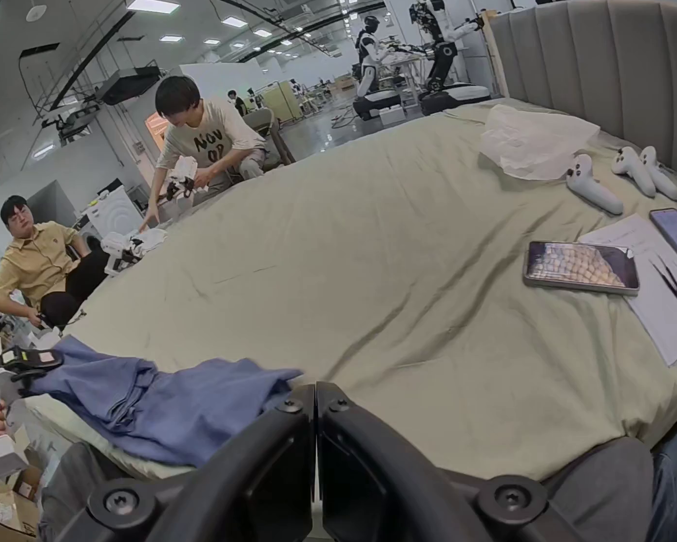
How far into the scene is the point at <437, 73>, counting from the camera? about 2094 mm
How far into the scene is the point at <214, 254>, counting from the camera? about 654 mm
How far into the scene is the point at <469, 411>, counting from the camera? about 205 mm
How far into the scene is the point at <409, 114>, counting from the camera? about 3120 mm
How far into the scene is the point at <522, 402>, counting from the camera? about 189 mm
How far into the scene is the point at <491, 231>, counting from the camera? about 363 mm
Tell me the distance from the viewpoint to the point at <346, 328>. about 331 mm
